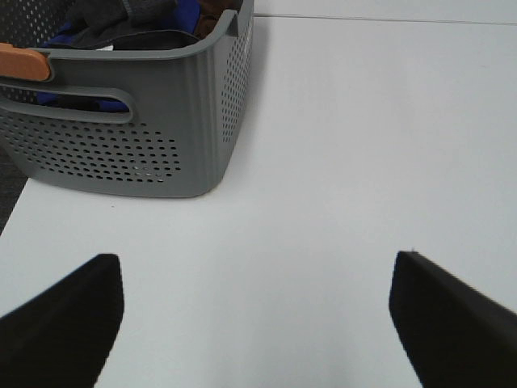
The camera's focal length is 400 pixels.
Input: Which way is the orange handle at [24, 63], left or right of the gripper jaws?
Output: Left
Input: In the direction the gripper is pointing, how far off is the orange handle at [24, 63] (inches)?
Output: 7.9 inches
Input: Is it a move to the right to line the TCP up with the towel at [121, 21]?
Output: No
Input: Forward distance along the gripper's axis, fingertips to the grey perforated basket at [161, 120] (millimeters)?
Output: 235 millimeters
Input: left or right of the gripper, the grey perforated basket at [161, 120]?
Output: Left
